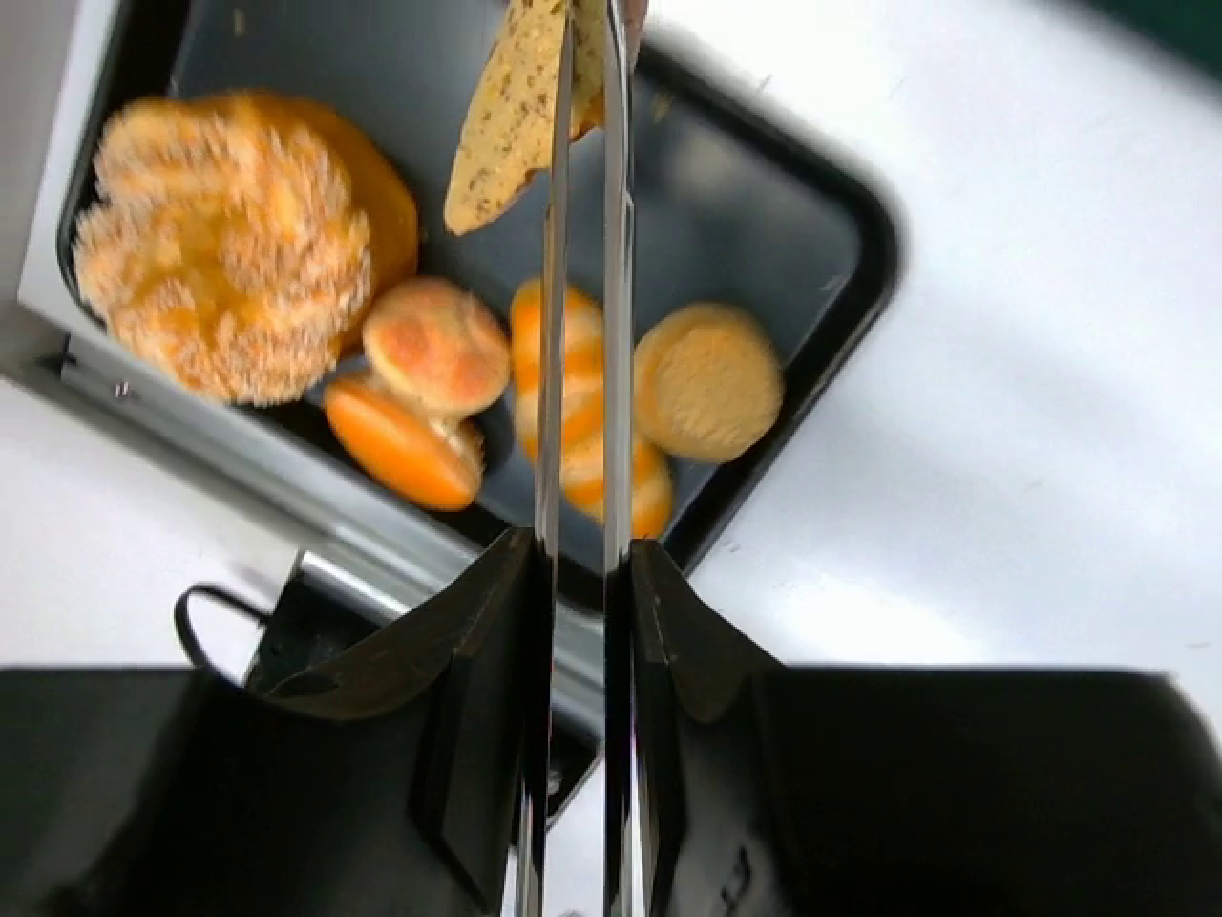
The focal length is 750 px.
**Question:** In which direction, left or right, would the bun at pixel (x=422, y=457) travel across the frame if it were brought toward the middle?
**Answer:** right

**Question:** A vertical line starts at the photo's centre and slides sideways. To cross the bun before reaching a side edge, which way should it slide, right or left?
**Answer:** left

